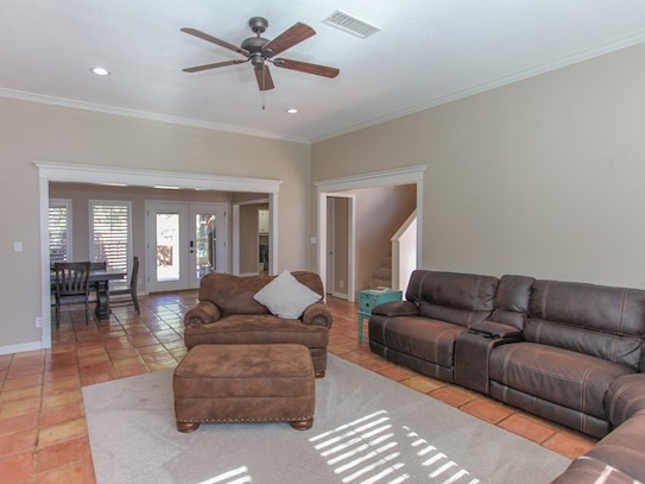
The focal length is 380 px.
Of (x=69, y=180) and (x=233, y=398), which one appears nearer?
(x=233, y=398)

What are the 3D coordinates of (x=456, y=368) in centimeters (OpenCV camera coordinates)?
(117, 111, 340)

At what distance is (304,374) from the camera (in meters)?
2.63

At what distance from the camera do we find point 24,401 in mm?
3036

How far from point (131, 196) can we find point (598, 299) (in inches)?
307

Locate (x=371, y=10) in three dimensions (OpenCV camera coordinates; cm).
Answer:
(33, -162, 267)

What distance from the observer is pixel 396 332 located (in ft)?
12.8

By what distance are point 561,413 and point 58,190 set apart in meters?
8.22

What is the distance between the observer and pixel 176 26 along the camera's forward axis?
2835 millimetres

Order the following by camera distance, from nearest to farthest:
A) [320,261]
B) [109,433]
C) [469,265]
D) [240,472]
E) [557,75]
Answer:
[240,472] < [109,433] < [557,75] < [469,265] < [320,261]

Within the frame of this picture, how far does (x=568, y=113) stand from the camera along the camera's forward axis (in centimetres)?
355

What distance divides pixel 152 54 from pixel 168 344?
325 centimetres

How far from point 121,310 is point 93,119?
329 centimetres

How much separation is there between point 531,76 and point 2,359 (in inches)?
245

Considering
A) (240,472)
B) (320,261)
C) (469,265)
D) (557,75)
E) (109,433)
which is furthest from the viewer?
(320,261)

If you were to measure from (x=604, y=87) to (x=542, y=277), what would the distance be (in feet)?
5.67

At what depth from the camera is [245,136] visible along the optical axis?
5951mm

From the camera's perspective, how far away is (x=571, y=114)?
3532 mm

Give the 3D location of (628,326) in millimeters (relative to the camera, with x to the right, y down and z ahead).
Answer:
(2254, 623, 2928)

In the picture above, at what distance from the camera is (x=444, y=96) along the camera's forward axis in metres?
4.47

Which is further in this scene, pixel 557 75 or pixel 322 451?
pixel 557 75

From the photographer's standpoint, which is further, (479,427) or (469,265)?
(469,265)

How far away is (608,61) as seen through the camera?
3318 mm
